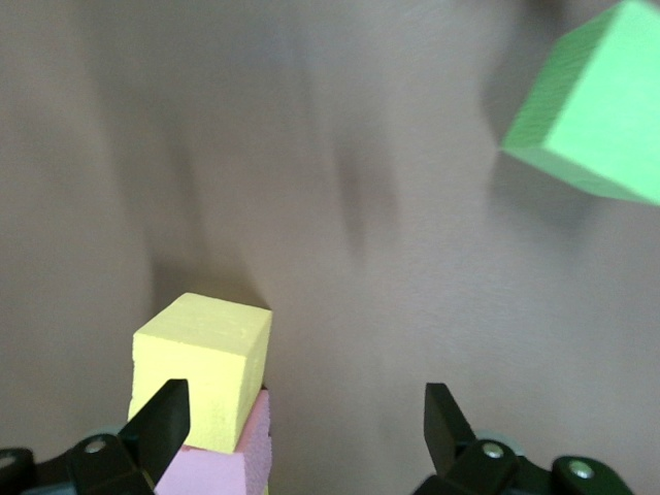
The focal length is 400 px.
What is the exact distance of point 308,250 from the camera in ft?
0.796

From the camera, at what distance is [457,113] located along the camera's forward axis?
8.58 inches

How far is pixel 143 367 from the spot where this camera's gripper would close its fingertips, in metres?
0.092

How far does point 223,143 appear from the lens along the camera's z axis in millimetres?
232

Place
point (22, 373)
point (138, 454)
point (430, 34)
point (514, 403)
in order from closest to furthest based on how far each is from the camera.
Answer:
1. point (138, 454)
2. point (430, 34)
3. point (514, 403)
4. point (22, 373)

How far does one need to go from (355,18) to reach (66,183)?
198 mm

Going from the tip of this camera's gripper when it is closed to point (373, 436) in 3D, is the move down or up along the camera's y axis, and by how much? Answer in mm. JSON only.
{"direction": "down", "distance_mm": 63}

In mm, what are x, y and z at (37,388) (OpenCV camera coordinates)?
(-211, 97, 283)

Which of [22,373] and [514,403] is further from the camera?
[22,373]

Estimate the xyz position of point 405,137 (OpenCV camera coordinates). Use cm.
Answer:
(4.1, -6.4, 22.3)

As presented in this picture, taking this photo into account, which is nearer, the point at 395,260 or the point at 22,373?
the point at 395,260

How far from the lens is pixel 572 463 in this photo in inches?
3.88

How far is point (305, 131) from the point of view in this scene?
8.93 inches

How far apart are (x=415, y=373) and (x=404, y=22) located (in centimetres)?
20.5

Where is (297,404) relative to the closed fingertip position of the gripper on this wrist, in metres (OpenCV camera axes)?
(-0.014, 0.041, 0.104)

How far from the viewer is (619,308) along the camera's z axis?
235 mm

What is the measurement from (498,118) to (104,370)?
11.77 inches

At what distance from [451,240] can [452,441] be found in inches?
5.39

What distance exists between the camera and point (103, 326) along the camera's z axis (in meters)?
0.267

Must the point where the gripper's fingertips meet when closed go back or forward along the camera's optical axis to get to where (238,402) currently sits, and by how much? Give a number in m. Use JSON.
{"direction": "forward", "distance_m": 0.036}

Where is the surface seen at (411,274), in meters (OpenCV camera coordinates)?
(0.047, 0.014, 0.241)

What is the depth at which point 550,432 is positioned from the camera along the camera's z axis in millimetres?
257

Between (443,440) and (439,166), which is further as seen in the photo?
(439,166)

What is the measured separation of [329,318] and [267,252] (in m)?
0.056

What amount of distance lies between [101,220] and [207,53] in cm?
12.2

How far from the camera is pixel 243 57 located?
22.0 centimetres

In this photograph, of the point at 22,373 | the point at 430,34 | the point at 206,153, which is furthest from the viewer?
the point at 22,373
